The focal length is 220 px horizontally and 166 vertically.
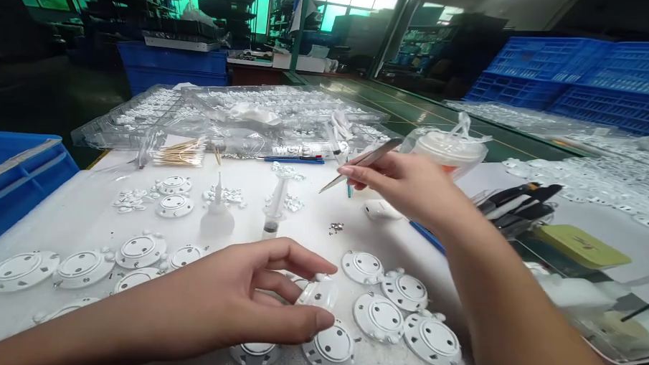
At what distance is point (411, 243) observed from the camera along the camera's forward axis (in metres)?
0.309

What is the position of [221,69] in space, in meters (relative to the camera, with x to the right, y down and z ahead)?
(-0.701, -1.023, 1.406)

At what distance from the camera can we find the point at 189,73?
1327mm

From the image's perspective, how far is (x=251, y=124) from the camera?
43.3 centimetres

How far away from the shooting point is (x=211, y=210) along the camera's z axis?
0.666 feet

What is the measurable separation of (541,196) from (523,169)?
0.348 meters

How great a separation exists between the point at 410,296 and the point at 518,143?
1.097 metres

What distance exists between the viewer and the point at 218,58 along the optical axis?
133.2 cm

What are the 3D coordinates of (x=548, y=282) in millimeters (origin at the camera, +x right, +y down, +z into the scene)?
(199, 121, 258)

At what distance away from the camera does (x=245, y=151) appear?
37.8 cm

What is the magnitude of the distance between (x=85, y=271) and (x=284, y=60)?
1869mm

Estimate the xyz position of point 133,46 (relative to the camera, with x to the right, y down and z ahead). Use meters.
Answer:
(-1.160, -1.103, 1.134)

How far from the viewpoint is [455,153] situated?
33.2cm

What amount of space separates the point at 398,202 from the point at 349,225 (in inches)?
4.68

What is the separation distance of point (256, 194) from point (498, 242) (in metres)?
0.249

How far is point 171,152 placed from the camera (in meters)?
0.318

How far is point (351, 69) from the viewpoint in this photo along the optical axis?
190.3 cm

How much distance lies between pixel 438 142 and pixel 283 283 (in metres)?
0.304
